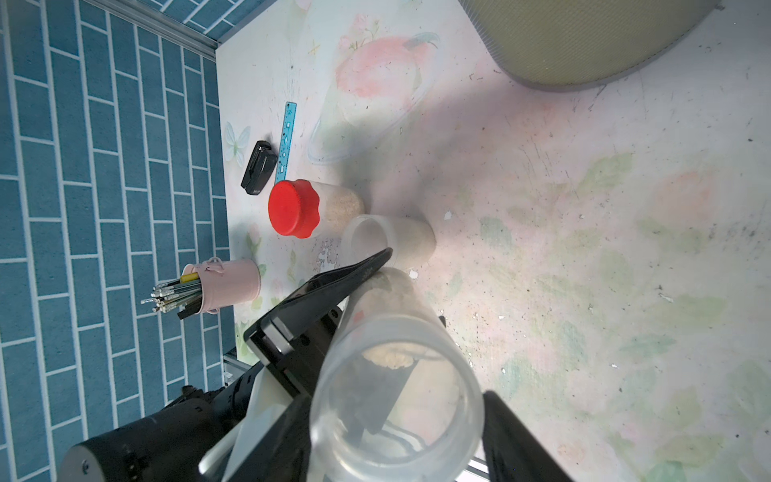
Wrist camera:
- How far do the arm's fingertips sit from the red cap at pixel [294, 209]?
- 282 mm
